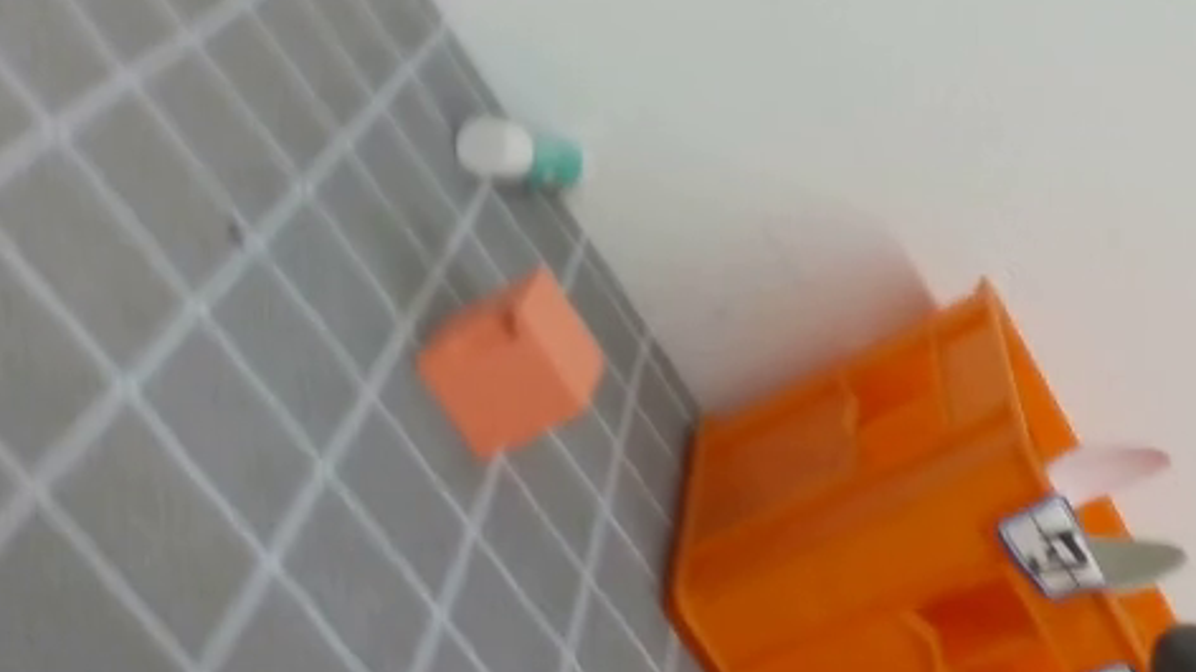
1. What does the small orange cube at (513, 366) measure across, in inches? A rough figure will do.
2 in.
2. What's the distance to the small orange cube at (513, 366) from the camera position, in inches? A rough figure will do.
17 in.
